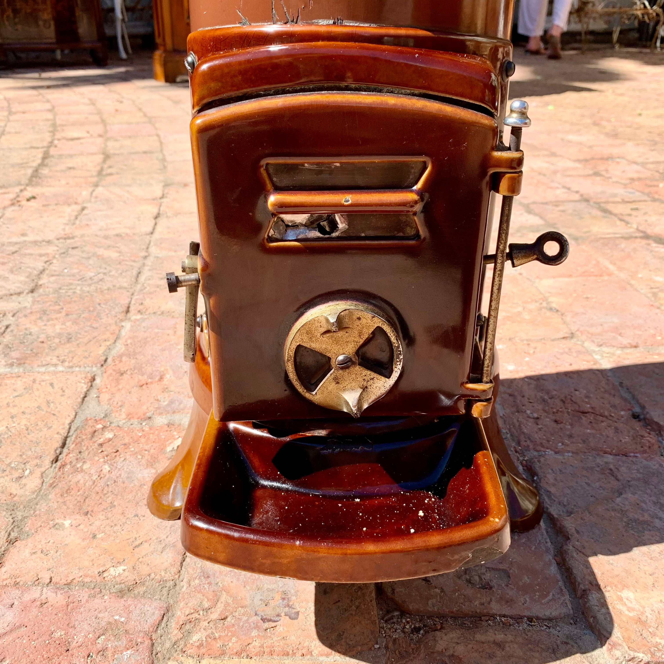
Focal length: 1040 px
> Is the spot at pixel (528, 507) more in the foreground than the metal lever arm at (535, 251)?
no
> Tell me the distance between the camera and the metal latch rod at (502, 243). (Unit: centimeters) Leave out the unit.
91.6
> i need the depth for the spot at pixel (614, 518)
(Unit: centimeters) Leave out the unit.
111.0
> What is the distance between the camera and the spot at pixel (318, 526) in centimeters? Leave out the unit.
91.8
